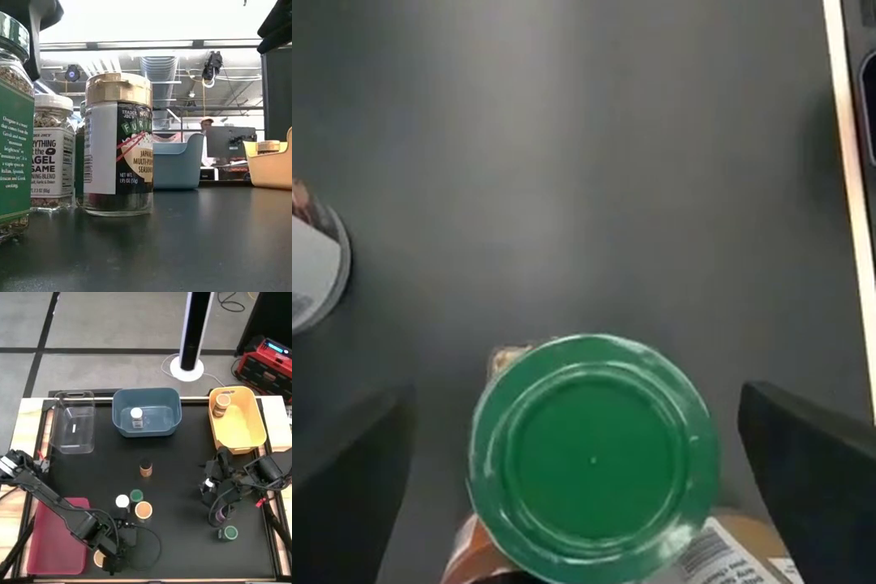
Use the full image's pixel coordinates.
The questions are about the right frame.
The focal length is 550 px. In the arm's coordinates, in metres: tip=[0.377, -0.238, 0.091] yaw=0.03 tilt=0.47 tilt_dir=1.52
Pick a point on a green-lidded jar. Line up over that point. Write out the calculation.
Green-lidded jar: pixel (594, 458)
Spot straight below the gripper: (580, 403)
Offset right in the image ≈ 0.000 m
Offset up in the image ≈ -0.008 m
Image right, in the arm's axes = (cos(yaw), sin(yaw)) = (cos(0.03), sin(0.03)) = (1.000, 0.030)
Image up, in the arm's axes = (-sin(yaw), cos(yaw)) = (-0.030, 1.000)
Move = offset right × image right + offset up × image up = 0.000 × (1.000, 0.030) + (-0.008) × (-0.030, 1.000) = (0.000, -0.008) m
New position = tip + move = (0.377, -0.238) + (0.000, -0.008) = (0.377, -0.246) m
Length of the move = √(0.000² + (-0.008)²) = 0.008 m
Lined up before moving (within 0.02 m)? 0.008 < 0.02, so yes
